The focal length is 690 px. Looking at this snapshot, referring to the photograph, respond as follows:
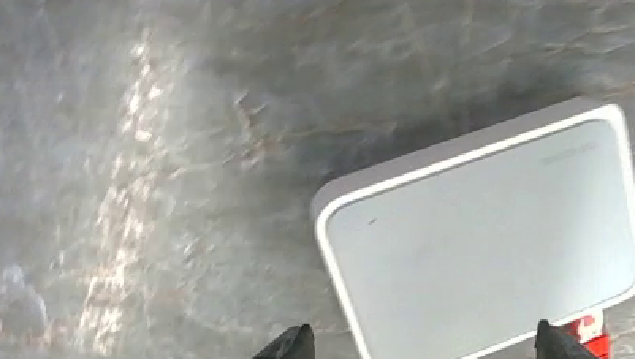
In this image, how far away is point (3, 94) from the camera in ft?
0.704

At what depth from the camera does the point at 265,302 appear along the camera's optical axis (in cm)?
23.5

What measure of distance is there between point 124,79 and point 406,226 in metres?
0.093

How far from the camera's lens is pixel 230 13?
214 mm

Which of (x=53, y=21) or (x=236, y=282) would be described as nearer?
(x=53, y=21)

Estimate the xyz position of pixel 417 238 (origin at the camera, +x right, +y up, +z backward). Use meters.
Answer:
(0.031, -0.018, -0.211)

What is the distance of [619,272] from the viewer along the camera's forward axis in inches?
8.67

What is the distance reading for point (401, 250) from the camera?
211 mm

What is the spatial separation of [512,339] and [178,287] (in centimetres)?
11.2

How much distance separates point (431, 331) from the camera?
21.8 centimetres

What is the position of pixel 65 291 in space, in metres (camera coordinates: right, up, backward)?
(-0.078, -0.036, -0.229)

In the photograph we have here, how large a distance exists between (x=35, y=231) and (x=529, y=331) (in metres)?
0.160

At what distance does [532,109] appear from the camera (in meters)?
0.228

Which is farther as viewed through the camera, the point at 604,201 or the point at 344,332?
the point at 344,332

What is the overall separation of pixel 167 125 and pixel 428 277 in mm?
92

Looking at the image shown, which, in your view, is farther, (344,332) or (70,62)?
(344,332)

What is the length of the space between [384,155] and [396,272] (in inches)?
1.56

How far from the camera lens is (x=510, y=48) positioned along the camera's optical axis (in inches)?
8.78

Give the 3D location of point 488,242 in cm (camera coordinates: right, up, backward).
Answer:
(5.5, -2.0, -21.3)

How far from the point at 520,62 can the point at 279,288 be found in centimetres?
11.0

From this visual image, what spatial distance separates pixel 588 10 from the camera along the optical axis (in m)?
0.223
